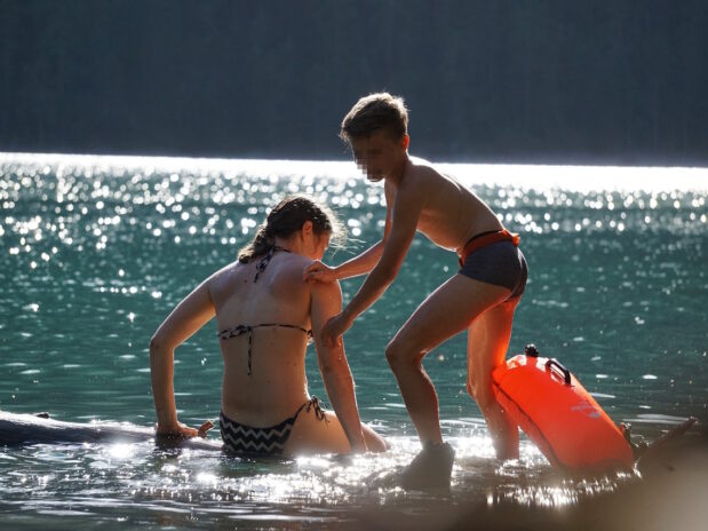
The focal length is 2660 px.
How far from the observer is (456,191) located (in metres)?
14.4

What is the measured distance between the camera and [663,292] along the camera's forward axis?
4625cm

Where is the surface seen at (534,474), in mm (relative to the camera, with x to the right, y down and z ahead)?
(989, 1142, 14579)

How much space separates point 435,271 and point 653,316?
16.7 meters

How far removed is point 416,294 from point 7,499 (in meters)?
30.8

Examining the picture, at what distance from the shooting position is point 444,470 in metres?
13.9

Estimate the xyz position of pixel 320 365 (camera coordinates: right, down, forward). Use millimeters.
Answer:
(-183, 552, 14703)

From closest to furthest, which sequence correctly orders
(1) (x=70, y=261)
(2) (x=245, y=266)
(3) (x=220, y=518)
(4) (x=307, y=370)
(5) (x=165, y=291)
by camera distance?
1. (3) (x=220, y=518)
2. (2) (x=245, y=266)
3. (4) (x=307, y=370)
4. (5) (x=165, y=291)
5. (1) (x=70, y=261)

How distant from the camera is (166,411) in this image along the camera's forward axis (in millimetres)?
15398

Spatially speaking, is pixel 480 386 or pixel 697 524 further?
pixel 480 386

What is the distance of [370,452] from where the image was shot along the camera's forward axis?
15.3 m

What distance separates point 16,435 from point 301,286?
1.96 m

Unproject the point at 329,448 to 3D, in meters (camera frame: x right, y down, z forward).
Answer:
(-0.14, 1.03, 15.00)

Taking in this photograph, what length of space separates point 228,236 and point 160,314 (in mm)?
40821

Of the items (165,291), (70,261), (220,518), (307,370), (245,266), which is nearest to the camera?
(220,518)

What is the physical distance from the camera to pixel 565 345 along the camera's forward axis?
30.6 meters

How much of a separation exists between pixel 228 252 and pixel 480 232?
49.7 meters

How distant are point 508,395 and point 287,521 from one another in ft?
9.25

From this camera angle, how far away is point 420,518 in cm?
1264

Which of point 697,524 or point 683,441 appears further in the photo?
point 683,441

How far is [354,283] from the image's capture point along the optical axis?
45.8 metres

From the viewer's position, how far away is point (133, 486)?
1375 cm
